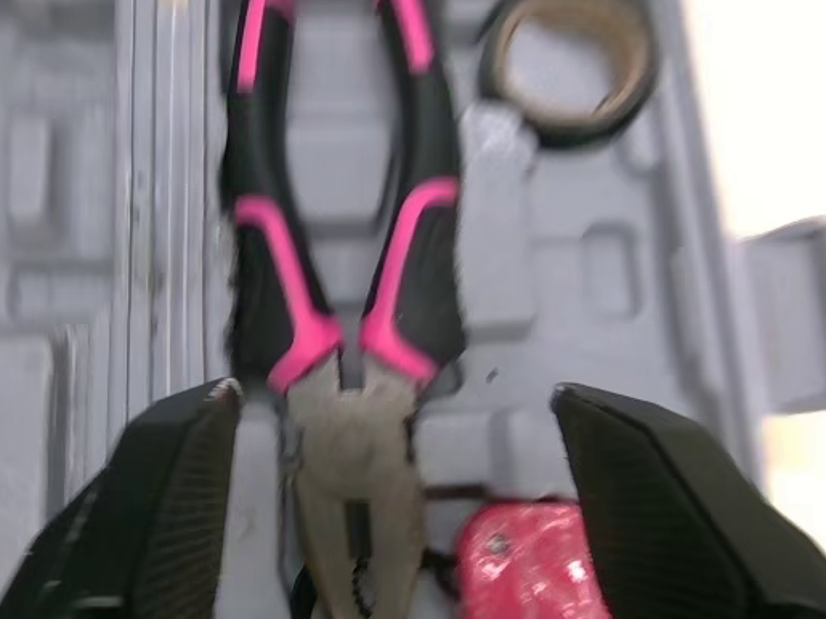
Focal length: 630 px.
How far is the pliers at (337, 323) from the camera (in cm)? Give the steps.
Physical size ~ 5.0 cm
Edges: (231, 329), (460, 317)
Size in pixels = sqrt((460 - 231)**2 + (329 - 317)**2) = 229 px
Distance from the camera = focal length * physical size / size in pixels = 630 * 5.0 / 229 = 13.8 cm
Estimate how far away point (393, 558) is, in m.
0.13
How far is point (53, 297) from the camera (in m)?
0.14
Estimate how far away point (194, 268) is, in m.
0.14
